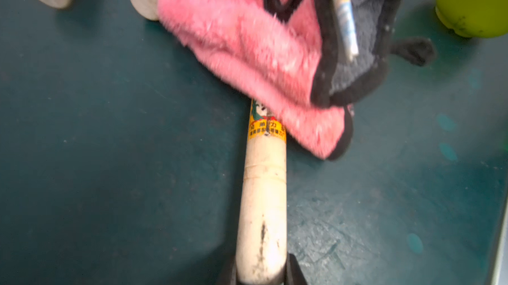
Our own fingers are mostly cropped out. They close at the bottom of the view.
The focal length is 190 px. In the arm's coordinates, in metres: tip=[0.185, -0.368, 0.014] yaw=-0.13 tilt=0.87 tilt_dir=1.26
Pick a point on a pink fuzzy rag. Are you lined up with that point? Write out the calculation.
Pink fuzzy rag: pixel (262, 54)
Going straight down, the gripper lands at: (258, 269)
Gap right in the picture: about -0.007 m (as if seen from straight overhead; perspective puts the point's pixel right of the landing spot)
Gap up in the picture: about 0.090 m
Picture right, in the arm's axes = (cos(yaw), sin(yaw)) = (cos(-0.13), sin(-0.13)) = (0.992, -0.130)
Picture up, in the arm's axes = (-sin(yaw), cos(yaw)) = (0.130, 0.992)
Move = gap right * picture right + gap up * picture up = -0.007 * (0.992, -0.130) + 0.090 * (0.130, 0.992) = (0.005, 0.090) m
Goal = tip + move = (0.185, -0.368) + (0.005, 0.090) = (0.190, -0.278) m
Length of the move = sqrt(0.005^2 + 0.090^2) = 0.090 m
Lined up (within 0.02 m)? 0.090 >= 0.02, so no
